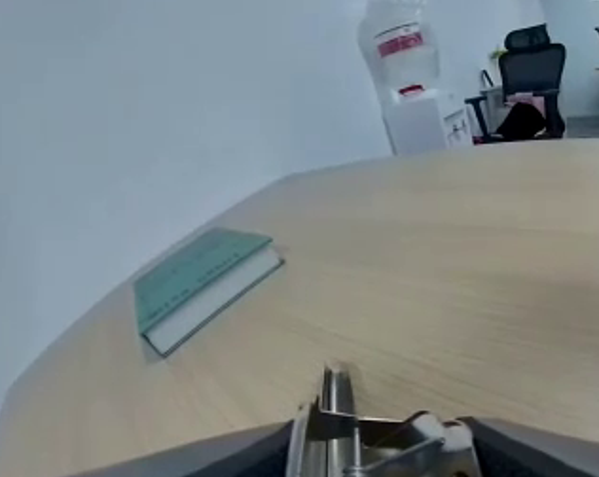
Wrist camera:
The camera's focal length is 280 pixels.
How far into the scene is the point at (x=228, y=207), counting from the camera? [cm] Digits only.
93.6
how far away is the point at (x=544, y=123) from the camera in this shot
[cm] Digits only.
136.5
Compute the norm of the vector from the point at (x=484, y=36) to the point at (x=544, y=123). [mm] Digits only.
1341
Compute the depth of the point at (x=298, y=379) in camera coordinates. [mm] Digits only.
177
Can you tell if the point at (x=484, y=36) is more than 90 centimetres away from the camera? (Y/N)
Y
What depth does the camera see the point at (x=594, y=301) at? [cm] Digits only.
10.7
